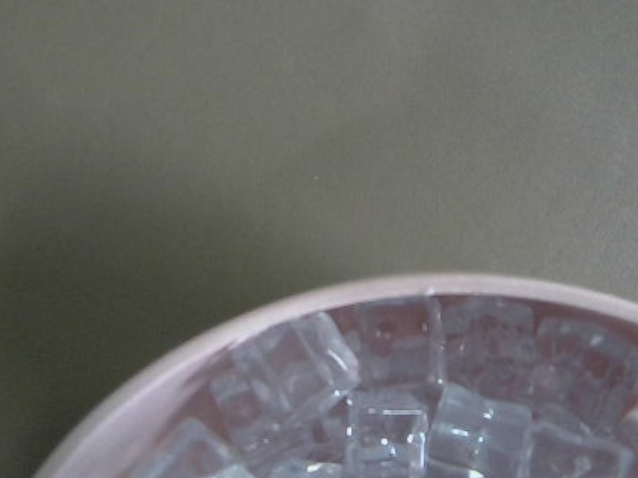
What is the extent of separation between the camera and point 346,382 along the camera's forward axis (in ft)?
0.583

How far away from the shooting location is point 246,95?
0.224 m

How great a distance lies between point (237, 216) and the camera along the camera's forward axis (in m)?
0.231

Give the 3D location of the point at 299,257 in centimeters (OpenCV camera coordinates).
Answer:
(-0.6, 0.6, 23.1)

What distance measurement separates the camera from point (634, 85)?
213 mm

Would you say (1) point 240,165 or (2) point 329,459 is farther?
(1) point 240,165

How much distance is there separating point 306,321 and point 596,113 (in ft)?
0.385

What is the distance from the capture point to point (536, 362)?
0.579ft

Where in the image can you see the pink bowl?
[113, 436]

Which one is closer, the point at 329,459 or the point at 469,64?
the point at 329,459

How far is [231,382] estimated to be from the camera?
0.183m

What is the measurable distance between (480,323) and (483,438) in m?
0.029

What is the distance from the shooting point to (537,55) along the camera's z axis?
8.43 inches

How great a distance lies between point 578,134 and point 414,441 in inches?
4.33

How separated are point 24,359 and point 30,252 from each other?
3.7cm

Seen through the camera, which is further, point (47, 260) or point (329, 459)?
point (47, 260)

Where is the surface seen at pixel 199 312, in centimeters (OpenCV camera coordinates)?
(-3.9, 2.5, 23.7)

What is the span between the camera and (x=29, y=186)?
9.25 inches
